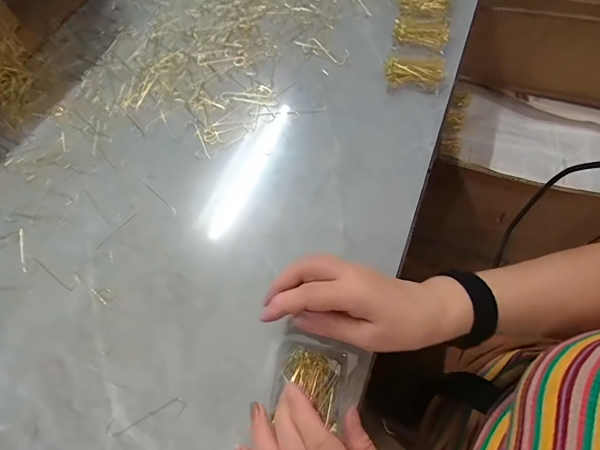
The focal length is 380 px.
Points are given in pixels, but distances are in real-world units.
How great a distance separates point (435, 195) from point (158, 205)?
0.416m

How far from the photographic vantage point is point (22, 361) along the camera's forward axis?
34.8 centimetres

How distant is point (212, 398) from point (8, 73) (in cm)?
47.3

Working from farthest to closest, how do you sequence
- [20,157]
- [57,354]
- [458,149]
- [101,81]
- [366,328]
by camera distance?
[458,149]
[101,81]
[20,157]
[57,354]
[366,328]

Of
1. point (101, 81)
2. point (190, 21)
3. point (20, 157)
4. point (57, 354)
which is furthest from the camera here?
point (190, 21)

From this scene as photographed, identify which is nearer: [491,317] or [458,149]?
[491,317]

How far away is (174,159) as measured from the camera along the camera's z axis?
0.446 m

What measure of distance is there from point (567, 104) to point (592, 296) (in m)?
0.620

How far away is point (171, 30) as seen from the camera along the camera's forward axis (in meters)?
0.561

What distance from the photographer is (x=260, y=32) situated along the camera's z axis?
55.5 cm

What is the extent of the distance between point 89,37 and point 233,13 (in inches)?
8.38

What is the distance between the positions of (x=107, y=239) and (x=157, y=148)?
12.2 centimetres

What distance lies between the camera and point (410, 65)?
47.5cm

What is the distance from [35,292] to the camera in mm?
379

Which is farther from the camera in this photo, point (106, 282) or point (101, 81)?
point (101, 81)

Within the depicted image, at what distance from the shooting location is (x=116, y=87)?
50.7 centimetres

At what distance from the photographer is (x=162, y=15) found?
1.900 ft

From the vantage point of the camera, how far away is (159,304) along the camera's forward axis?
362 millimetres

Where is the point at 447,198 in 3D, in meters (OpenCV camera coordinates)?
(0.235, -0.042, 0.597)

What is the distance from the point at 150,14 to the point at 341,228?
0.461 m

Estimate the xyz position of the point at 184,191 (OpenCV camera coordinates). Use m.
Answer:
(-0.127, -0.037, 0.424)

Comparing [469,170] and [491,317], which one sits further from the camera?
[469,170]

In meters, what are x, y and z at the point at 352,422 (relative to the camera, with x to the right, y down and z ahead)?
(0.040, 0.149, 0.286)
